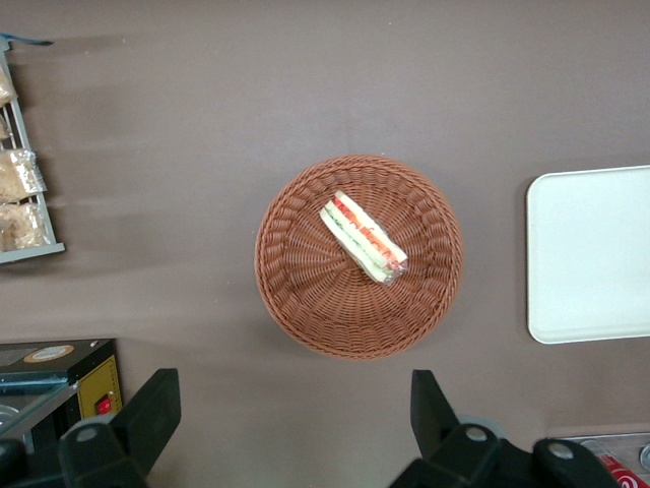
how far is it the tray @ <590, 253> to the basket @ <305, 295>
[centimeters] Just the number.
44.5
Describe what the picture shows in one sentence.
A wrapped sandwich lies in a round reddish-brown wicker basket on a grey surface, with a white tray to the right, packaged food on a rack to the left, and black gripper parts along the bottom edge.
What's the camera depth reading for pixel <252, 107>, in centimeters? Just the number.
58.0
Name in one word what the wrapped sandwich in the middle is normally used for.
Eating
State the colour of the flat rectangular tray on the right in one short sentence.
The tray is white.
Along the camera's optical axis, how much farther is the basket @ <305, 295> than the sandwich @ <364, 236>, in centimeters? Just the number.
8.9
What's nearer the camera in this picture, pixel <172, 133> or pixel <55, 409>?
pixel <55, 409>
